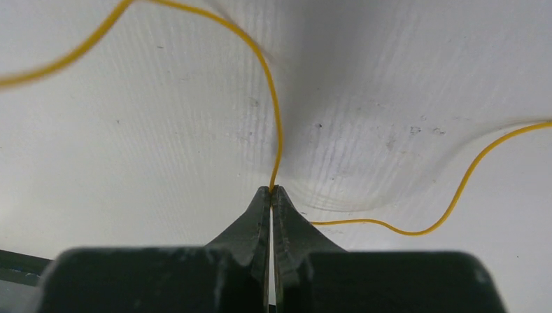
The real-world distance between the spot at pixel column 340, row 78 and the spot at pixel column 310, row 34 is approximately 0.02m.
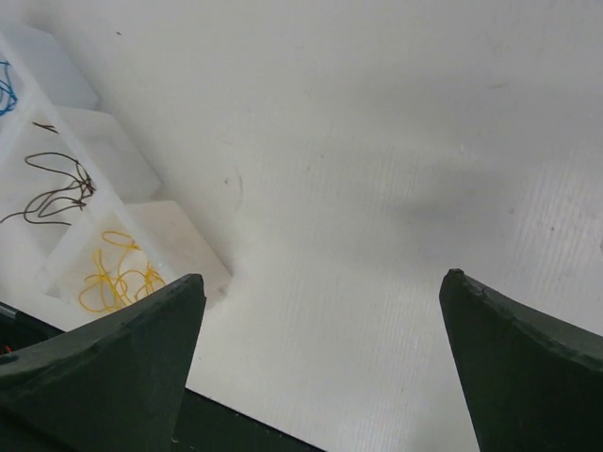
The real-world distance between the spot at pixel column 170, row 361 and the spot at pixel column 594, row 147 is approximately 0.29m.
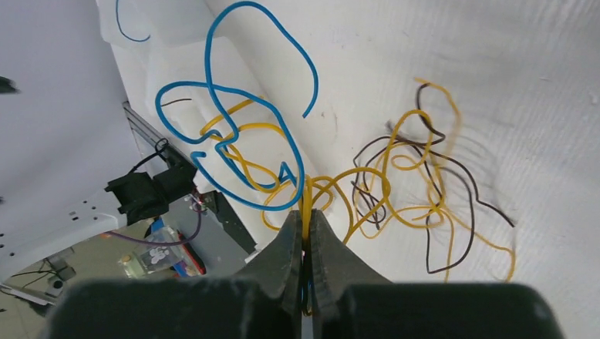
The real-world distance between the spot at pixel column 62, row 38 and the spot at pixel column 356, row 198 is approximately 0.70m.
